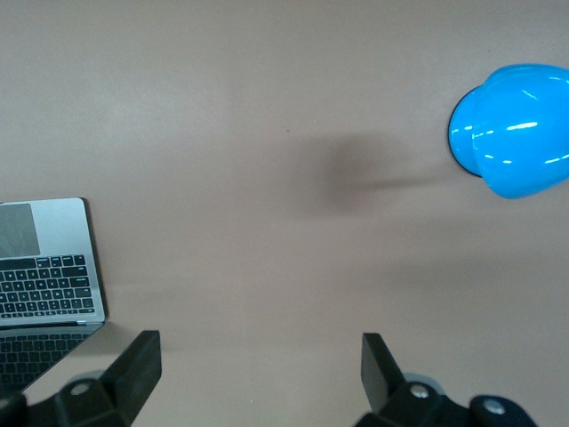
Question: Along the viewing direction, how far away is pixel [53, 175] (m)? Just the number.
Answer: 0.534

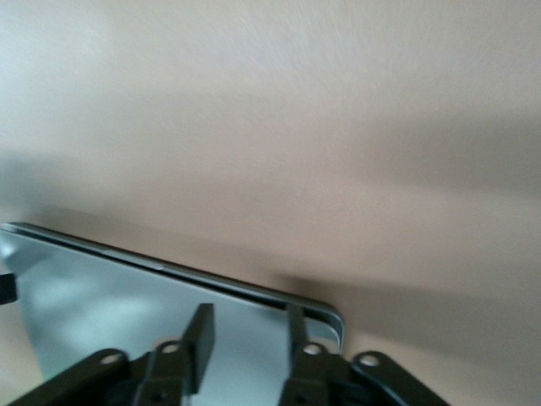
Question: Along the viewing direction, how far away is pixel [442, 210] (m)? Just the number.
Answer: 0.150

